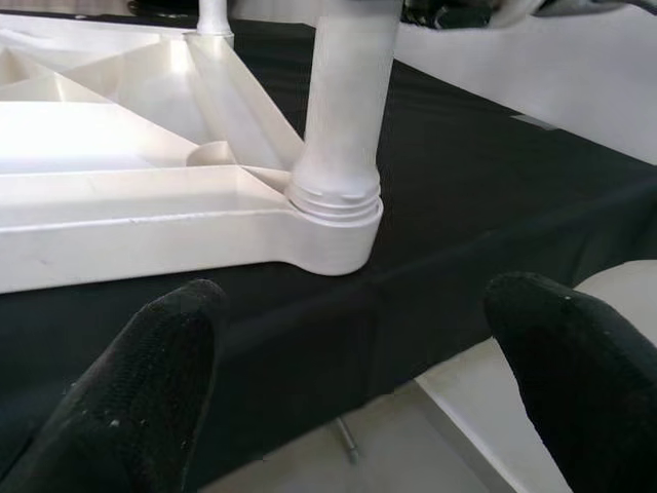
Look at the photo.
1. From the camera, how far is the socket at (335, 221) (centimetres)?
24.5 cm.
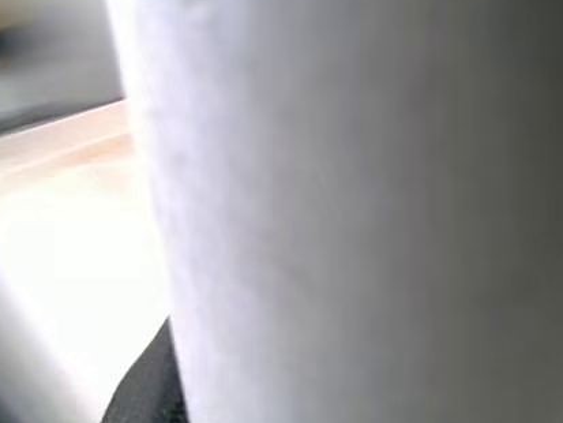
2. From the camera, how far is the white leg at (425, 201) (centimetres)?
4.8 cm.
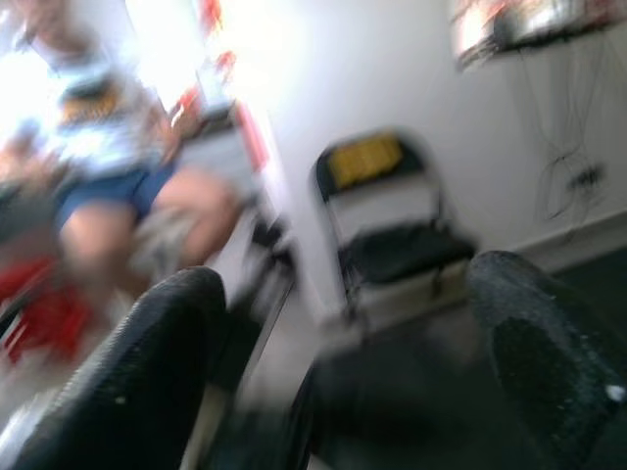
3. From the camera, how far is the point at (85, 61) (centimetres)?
109.1 cm.
